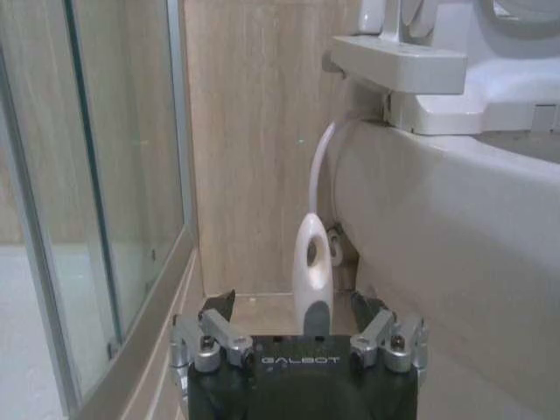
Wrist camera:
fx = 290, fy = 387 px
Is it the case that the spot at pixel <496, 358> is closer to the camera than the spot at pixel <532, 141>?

yes

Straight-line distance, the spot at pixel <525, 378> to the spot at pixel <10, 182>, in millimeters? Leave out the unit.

513

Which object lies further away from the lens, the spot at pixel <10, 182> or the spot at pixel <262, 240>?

spot at pixel <262, 240>

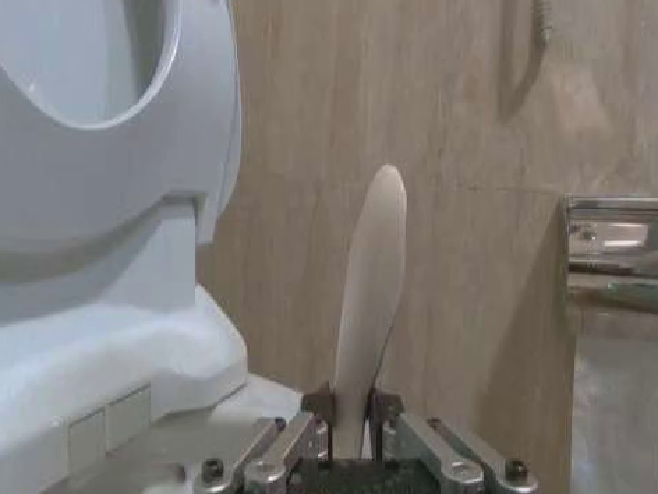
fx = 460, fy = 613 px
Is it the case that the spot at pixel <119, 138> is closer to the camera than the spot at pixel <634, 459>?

yes

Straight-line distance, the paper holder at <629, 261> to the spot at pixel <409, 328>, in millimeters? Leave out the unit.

325

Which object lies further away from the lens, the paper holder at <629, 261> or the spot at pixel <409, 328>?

spot at pixel <409, 328>

